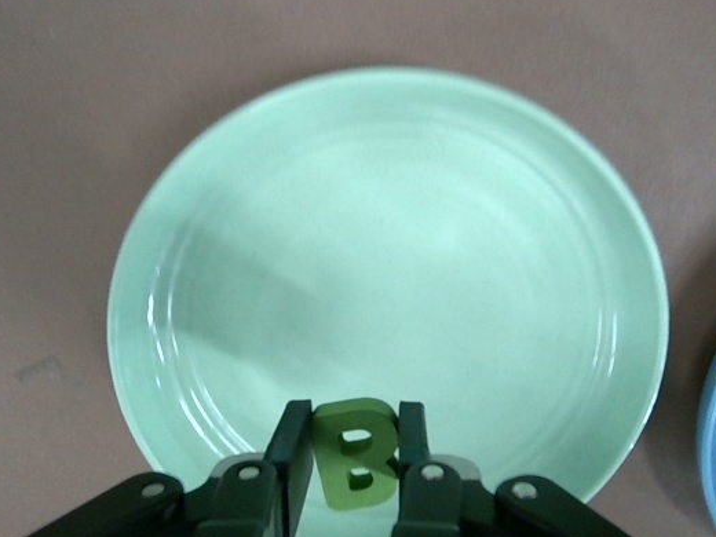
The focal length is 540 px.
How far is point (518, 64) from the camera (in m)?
0.187
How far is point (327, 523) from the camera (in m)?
0.226
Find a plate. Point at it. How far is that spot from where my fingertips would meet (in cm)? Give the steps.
Where the fingertips would meet: pixel (353, 452), depth ≈ 16.4 cm
Plate: pixel (384, 233), depth ≈ 19.8 cm
Ahead = object depth − fingertip depth = 19.8 − 16.4 = 3.4 cm
Right of the fingertips ≈ 0.9 cm
Down from the fingertips ≈ -6.9 cm
Straight-line distance = √(ahead² + right² + down²) = √(3.4² + 0.9² + (-6.9)²) = 7.7 cm
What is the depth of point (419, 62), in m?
0.186
